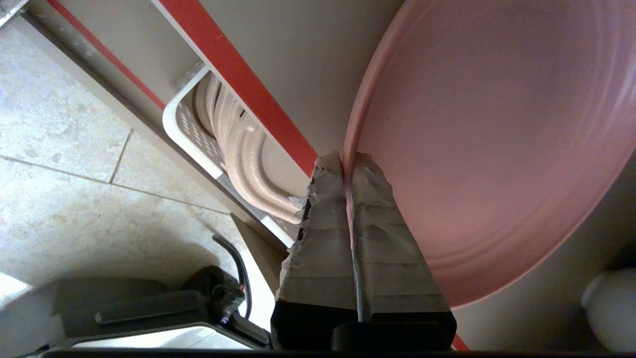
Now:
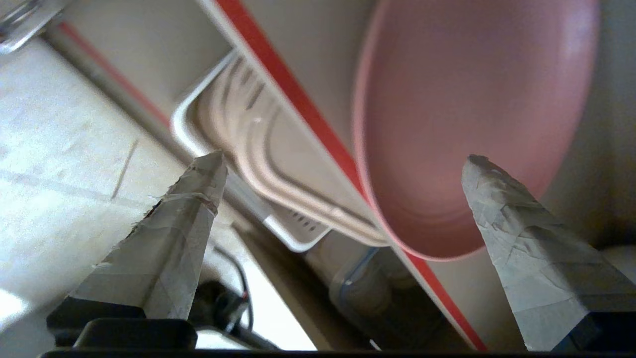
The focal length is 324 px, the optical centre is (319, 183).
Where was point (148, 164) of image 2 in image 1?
[145, 149]
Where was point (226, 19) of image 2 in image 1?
[195, 41]
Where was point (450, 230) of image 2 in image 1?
[457, 268]
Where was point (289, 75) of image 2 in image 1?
[276, 106]
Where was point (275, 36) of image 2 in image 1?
[258, 62]
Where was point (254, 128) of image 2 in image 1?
[246, 137]
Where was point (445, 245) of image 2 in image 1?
[451, 287]
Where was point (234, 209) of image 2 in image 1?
[231, 200]
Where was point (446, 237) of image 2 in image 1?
[452, 276]
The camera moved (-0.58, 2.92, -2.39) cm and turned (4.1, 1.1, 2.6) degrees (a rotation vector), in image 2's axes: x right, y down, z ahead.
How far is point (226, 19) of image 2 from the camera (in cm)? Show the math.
Match in image 1: (195, 41)
Lens distortion: small
Without the rotation = (195, 41) rotated by (-4.1, -1.1, -2.6) degrees = (186, 73)
Disparity in y = 73 - 19 = 54 px
Pixels from centre = 73 - 183 = -110 px
Depth = (focal length * move down - pixels from centre * move ahead) / disparity = (324 * 2.92 - (-110) * (-2.39)) / 54 = (946.08 - 262.9) / 54 = 683.18 / 54 = 12.7 cm
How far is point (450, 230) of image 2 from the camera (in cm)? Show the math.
Match in image 1: (457, 268)
Lens distortion: small
Without the rotation = (457, 268) rotated by (-4.1, -1.1, -2.6) degrees = (457, 286)
Disparity in y = 286 - 230 = 56 px
Pixels from centre = 286 - 183 = 103 px
Depth = (focal length * move down - pixels from centre * move ahead) / disparity = (324 * 2.92 - 103 * (-2.39)) / 56 = (946.08 - (-246.17)) / 56 = 1192.25 / 56 = 21.3 cm
